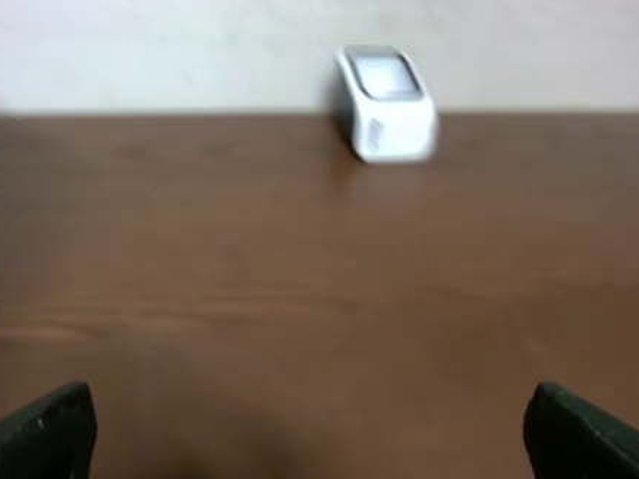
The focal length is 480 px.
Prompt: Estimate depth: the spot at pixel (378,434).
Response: 10.4 in

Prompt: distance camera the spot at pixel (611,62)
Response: 26.7 in

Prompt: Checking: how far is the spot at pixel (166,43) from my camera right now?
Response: 20.7 in

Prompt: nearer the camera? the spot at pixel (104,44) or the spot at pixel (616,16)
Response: the spot at pixel (104,44)

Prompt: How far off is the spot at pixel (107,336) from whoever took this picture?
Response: 11.8 in

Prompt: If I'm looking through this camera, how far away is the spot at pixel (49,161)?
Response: 18.0 in

